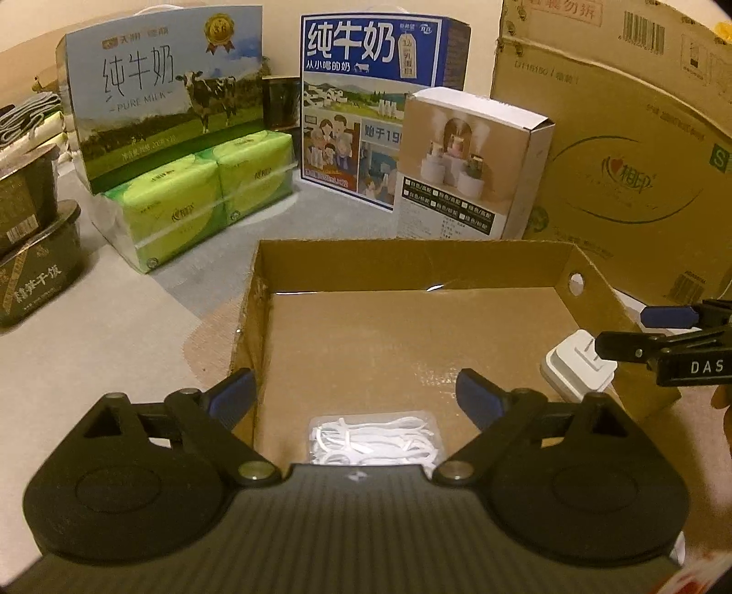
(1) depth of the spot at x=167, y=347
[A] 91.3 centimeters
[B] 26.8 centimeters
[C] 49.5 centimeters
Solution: [B]
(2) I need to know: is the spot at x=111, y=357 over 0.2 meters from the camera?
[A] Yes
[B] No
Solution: [A]
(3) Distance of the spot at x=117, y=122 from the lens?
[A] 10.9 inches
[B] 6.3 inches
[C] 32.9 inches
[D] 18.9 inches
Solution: [A]
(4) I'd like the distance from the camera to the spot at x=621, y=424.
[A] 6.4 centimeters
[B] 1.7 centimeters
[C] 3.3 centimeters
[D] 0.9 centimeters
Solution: [A]
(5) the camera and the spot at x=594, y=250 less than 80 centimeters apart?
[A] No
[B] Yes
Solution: [B]
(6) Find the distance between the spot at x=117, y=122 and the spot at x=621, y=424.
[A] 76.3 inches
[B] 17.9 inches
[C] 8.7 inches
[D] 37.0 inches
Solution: [B]
